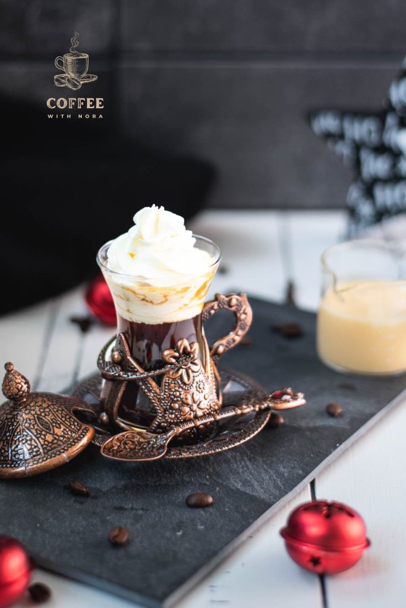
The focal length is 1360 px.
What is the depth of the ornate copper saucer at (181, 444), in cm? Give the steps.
Edge pixels: (70, 395), (263, 393)
Actual span across the line of sight: about 9.5 cm
Span in pixels = sqrt((263 - 70)^2 + (395 - 393)^2) = 193 px
Distance from the camera = focal length * actual span / span in pixels = 1360 * 9.5 / 193 = 66.9 cm
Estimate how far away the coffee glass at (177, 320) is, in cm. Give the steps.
Edge pixels: (203, 237), (131, 424)
Actual span across the line of sight: about 9.7 cm
Span in pixels = sqrt((203 - 131)^2 + (424 - 237)^2) = 200 px
Distance from the camera = focal length * actual span / span in pixels = 1360 * 9.7 / 200 = 66.0 cm
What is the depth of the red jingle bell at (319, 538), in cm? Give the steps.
Edge pixels: (282, 537), (368, 538)
Actual span across the line of sight: about 3.8 cm
Span in pixels = sqrt((368 - 282)^2 + (538 - 537)^2) = 86 px
Distance from the camera = focal length * actual span / span in pixels = 1360 * 3.8 / 86 = 60.1 cm
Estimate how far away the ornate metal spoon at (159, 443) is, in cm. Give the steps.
Edge pixels: (104, 456), (305, 403)
Actual span across the line of sight: about 9.9 cm
Span in pixels = sqrt((305 - 104)^2 + (456 - 403)^2) = 208 px
Distance from the camera = focal length * actual span / span in pixels = 1360 * 9.9 / 208 = 64.7 cm
